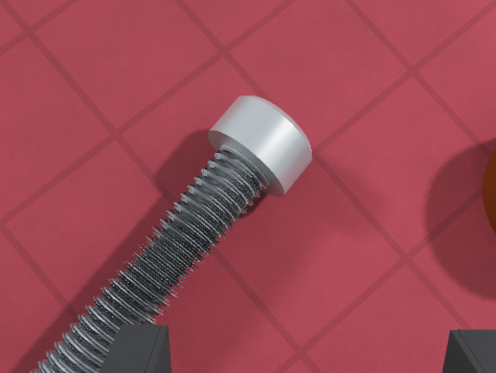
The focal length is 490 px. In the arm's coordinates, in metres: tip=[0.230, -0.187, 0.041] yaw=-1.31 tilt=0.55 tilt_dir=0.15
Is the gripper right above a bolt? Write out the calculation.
Bolt: pixel (196, 223)
Going straight down, the gripper lands at: (275, 336)
Offset right in the picture ≈ -0.026 m
Offset up in the picture ≈ 0.033 m
Picture right, in the arm's axes = (cos(yaw), sin(yaw)) = (cos(-1.31), sin(-1.31)) = (0.258, -0.966)
Picture up, in the arm's axes = (-sin(yaw), cos(yaw)) = (0.966, 0.258)
Move = offset right · picture right + offset up · picture up = -0.026 · (0.258, -0.966) + 0.033 · (0.966, 0.258) = (0.025, 0.034) m
Goal = tip + move = (0.230, -0.187) + (0.025, 0.034) = (0.255, -0.153) m
Length of the move = √(0.025² + 0.034²) = 0.042 m
Lined up (within 0.02 m)? 0.042 ≥ 0.02, so no
